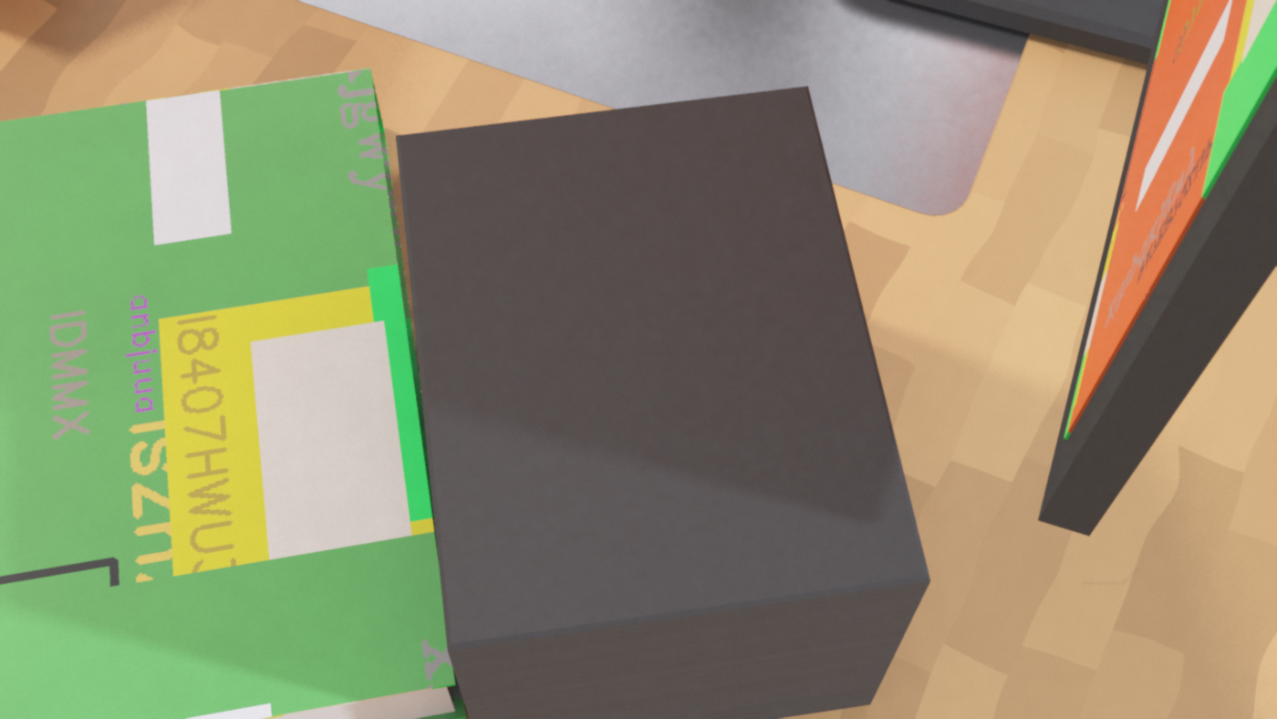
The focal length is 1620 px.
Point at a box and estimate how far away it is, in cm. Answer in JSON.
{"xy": [654, 416], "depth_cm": 27.4}
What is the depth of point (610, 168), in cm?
29.7
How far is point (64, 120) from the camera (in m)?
0.363
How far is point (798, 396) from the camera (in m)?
0.276
